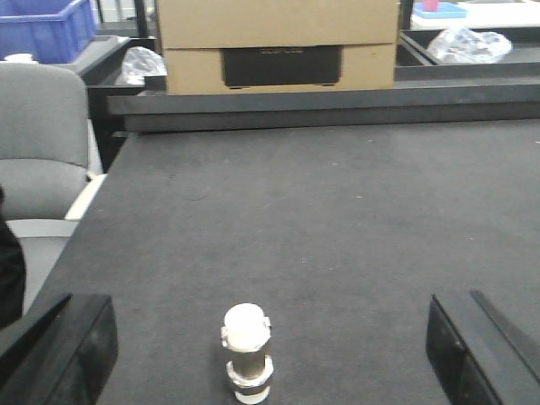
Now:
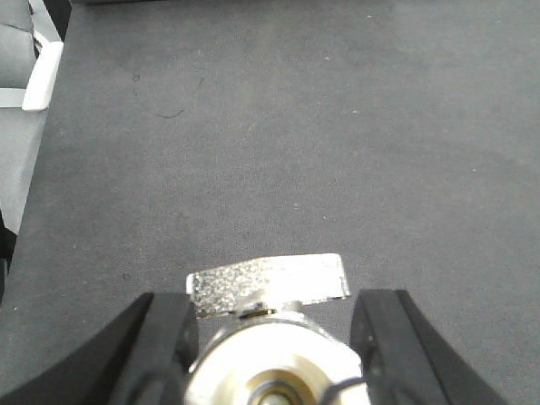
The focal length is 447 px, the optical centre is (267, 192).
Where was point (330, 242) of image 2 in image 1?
[336, 286]
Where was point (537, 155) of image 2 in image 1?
[531, 229]
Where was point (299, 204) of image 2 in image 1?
[306, 259]
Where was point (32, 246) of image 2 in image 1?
[56, 286]
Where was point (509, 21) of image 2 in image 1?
[493, 143]
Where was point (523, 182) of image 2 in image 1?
[520, 247]
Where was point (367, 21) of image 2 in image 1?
[368, 143]
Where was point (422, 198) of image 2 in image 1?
[423, 257]
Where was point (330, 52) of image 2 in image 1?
[337, 160]
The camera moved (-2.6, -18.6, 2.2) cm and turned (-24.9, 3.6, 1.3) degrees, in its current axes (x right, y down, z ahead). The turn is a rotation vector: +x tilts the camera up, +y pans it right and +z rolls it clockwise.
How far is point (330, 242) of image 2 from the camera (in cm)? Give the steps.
In image 1: (336, 286)
Lens distortion: small
With the camera's turn undone = (336, 286) rotated by (24.9, -3.6, -1.3) degrees = (307, 87)
Disparity in y = 87 − 242 = -155 px
Pixels from centre = 87 − 192 = -105 px
Depth = (focal length × move down − pixels from centre × move ahead) ÷ disparity = (447 × (-18.6) − (-105) × 2.2) ÷ (-155) = (-8314.2 − (-231)) ÷ (-155) = -8083.2 ÷ (-155) = 52.1 cm
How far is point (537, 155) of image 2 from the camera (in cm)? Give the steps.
In image 1: (531, 229)
Lens distortion: small
With the camera's turn undone = (531, 229) rotated by (24.9, -3.6, -1.3) degrees = (508, 24)
Disparity in y = 24 − 155 = -131 px
Pixels from centre = 24 − 192 = -168 px
Depth = (focal length × move down − pixels from centre × move ahead) ÷ disparity = (447 × (-18.6) − (-168) × 2.2) ÷ (-131) = (-8314.2 − (-369.6)) ÷ (-131) = -7944.6 ÷ (-131) = 60.6 cm
